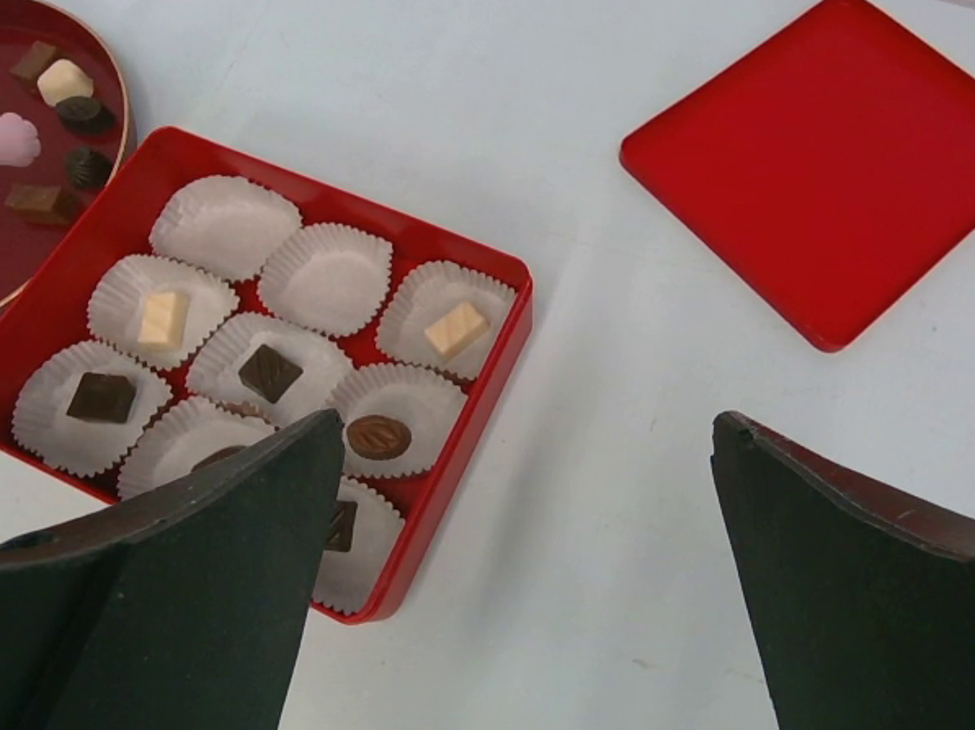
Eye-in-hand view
Sweeping across the picture rightward, which of the dark square at pixel (103, 397) or the red square at pixel (843, 155) gets touched last?
Answer: the red square
To slip past the red square at pixel (843, 155) without contact, should the gripper travel along the right or left part of the frame?
Answer: left
